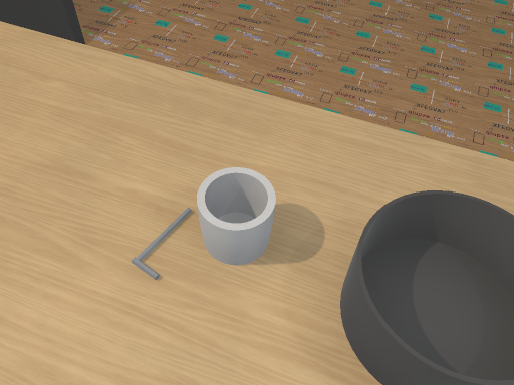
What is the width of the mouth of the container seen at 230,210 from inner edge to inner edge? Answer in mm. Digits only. 39
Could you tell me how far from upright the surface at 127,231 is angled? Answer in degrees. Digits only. 90
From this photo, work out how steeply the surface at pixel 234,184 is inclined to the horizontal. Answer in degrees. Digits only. 89
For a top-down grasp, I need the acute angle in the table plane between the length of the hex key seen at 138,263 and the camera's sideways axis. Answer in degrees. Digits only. 54
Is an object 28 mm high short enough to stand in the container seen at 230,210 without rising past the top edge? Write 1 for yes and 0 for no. 1
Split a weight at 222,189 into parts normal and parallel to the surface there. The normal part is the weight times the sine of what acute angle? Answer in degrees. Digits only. 1
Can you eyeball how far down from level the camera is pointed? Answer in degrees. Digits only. 52
